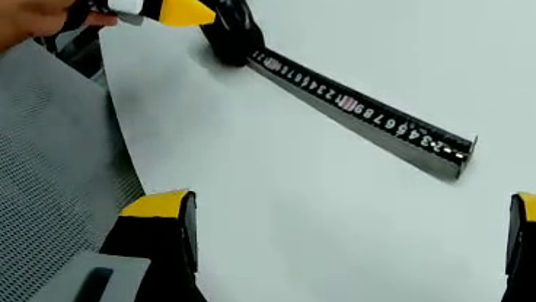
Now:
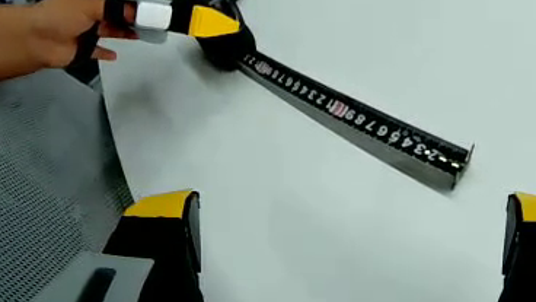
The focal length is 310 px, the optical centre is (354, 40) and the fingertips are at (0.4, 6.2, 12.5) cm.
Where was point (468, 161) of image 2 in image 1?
[471, 152]
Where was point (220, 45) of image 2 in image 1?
[228, 42]
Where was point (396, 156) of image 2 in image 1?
[404, 148]
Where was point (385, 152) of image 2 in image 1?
[392, 144]
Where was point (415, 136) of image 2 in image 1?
[422, 129]
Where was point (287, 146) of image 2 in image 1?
[297, 139]
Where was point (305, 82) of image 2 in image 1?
[314, 78]
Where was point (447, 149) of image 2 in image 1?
[451, 141]
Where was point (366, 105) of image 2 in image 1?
[374, 100]
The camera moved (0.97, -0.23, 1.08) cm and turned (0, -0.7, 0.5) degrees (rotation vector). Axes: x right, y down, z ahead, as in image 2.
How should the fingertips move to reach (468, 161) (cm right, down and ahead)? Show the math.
Match in image 1: (471, 152)
Lens distortion: significant, but it mostly cancels in the depth
Corrected for the turn = (471, 152) rotated by (0, 0.7, -0.5) degrees = (476, 151)
Shift in y = 151 - 161 = -10 px
Pixels from centre = 151 - 40 = 111 px
Depth = (focal length * move down - pixels from centre * move ahead) / shift = (310 * (-0.23) - 111 * 1.08) / (-10) = (-71.3 - 119.88) / (-10) = -191.18 / (-10) = 19.1 cm
Right of the camera: about 7.8 cm
Down from the camera: about 8.2 cm
From the fingertips = (right, down, depth) - fingertips = (7.8, 8.2, 19.1) - (0.4, 6.2, 12.5) = (7.4, 2.0, 6.6) cm
Between the fingers? no
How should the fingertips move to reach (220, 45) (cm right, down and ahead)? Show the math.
Match in image 1: (228, 42)
Lens distortion: too large to triangulate
Depth by eye: about 29.3 cm
Right of the camera: about -13.5 cm
Down from the camera: about 0.5 cm
From the fingertips = (right, down, depth) - fingertips = (-13.5, 0.5, 29.3) - (0.4, 6.2, 12.5) = (-13.9, -5.7, 16.8) cm
Between the fingers? no
